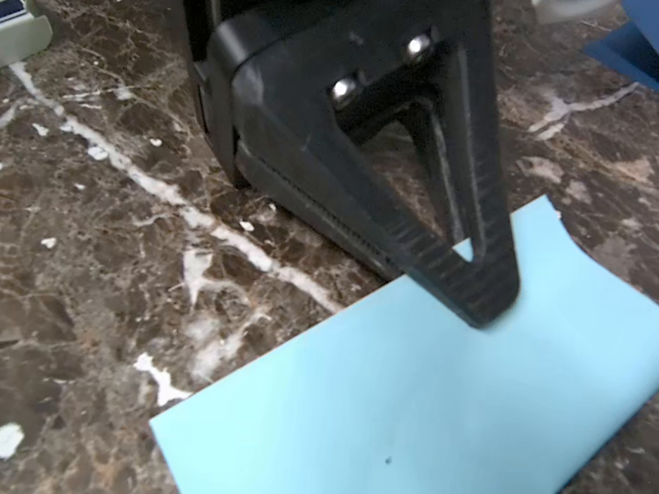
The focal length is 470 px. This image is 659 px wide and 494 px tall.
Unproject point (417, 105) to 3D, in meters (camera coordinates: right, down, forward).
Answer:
(0.024, -0.035, 0.134)

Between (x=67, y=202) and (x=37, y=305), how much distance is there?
0.131 ft

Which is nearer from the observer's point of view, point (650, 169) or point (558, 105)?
point (650, 169)

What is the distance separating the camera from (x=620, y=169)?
0.186 m

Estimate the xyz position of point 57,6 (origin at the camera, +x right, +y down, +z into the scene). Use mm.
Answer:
(-136, -110, 244)

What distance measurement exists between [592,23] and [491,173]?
189 millimetres

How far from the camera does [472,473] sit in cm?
10.3

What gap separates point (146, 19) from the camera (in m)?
0.240

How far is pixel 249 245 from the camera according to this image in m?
0.154

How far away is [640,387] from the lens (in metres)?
0.115

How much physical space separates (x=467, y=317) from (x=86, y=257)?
0.378ft

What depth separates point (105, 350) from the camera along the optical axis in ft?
0.418

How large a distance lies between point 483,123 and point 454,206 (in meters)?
0.020

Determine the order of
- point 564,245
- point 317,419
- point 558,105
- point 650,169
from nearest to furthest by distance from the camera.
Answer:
point 317,419 < point 564,245 < point 650,169 < point 558,105

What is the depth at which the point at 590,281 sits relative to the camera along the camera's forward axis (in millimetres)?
126

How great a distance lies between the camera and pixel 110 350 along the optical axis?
12.8cm

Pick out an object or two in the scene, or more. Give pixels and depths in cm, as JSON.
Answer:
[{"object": "light blue paper", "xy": [419, 416], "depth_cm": 10.6}, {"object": "marble table", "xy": [17, 298], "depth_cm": 13.7}]

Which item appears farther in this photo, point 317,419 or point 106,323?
point 106,323
